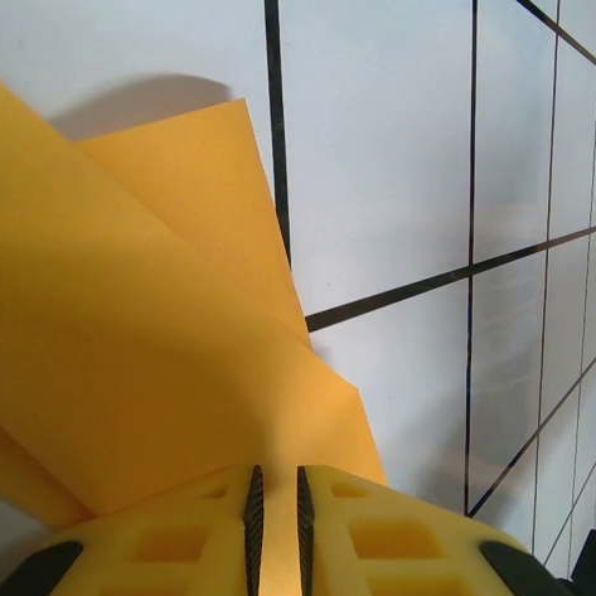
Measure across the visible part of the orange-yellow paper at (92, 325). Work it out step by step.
Actual size ≈ 3.6 cm
Opposite edges: (5, 428), (172, 233)
Apparent size = √((172 − 5)² + (428 − 233)²) = 257 px
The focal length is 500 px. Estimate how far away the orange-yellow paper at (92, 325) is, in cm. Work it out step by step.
Depth = focal length × actual size / apparent size = 500 × 3.6 / 257 = 7.0 cm
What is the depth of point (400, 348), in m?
0.143
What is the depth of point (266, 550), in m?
0.098
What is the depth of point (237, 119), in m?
0.087
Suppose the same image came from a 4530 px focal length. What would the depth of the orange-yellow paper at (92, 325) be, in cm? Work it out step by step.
Depth = focal length × actual size / apparent size = 4530 × 3.6 / 257 = 63.5 cm
